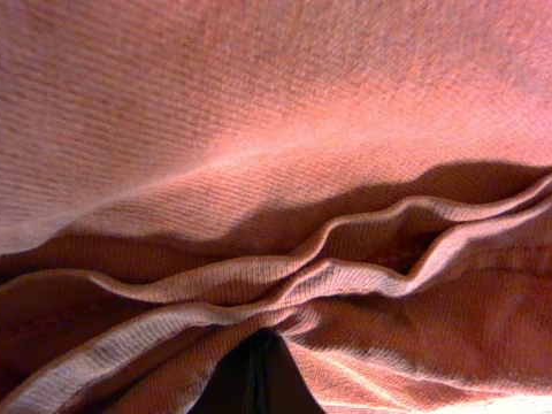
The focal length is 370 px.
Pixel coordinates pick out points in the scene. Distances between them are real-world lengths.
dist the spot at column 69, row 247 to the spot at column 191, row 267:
2.7 centimeters.
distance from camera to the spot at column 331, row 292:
9.7 centimeters.
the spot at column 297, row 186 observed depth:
8.8 centimeters.
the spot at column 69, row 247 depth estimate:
7.9 centimeters.
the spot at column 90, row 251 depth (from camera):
8.0 centimeters.
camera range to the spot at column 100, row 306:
8.5 centimeters.
